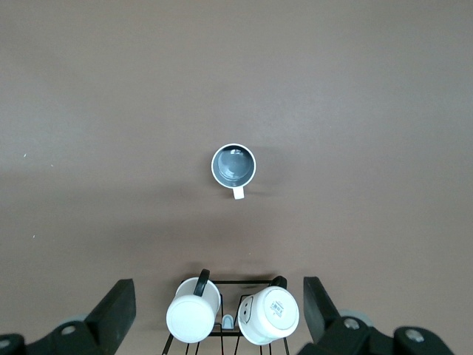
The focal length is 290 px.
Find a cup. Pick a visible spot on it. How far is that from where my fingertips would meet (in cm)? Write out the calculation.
Where the fingertips would meet: pixel (219, 282), depth ≈ 16.4 cm
Cup: pixel (233, 162), depth ≈ 60.9 cm
Ahead = object depth − fingertip depth = 60.9 − 16.4 = 44.5 cm
Right of the fingertips ≈ 0.1 cm
Down from the fingertips ≈ -9.4 cm
Straight-line distance = √(ahead² + right² + down²) = √(44.5² + 0.1² + (-9.4)²) = 45.5 cm
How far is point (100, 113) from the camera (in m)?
0.611
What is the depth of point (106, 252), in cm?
64.6
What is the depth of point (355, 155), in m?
0.608
